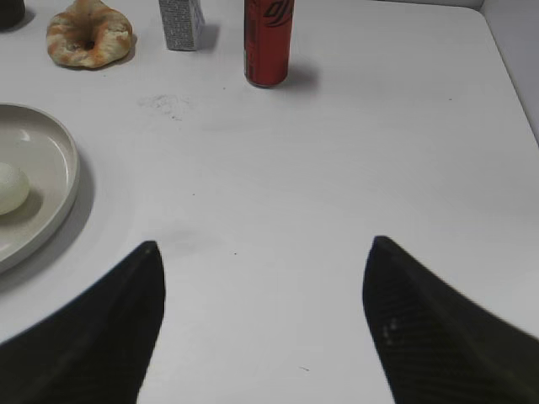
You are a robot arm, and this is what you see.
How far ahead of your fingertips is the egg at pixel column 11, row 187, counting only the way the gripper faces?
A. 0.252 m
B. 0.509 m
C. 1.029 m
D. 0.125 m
A

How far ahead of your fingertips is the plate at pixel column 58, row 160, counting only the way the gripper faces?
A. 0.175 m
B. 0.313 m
B

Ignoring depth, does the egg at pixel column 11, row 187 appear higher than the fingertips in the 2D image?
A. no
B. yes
B

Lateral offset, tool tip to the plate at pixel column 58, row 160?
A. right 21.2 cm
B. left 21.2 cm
B

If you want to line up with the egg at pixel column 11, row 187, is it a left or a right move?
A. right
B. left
B

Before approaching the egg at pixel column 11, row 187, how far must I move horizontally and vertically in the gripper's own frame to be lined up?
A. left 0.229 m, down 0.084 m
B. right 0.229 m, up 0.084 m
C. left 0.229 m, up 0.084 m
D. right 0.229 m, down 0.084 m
A

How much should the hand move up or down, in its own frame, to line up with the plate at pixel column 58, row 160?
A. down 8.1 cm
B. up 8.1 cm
A

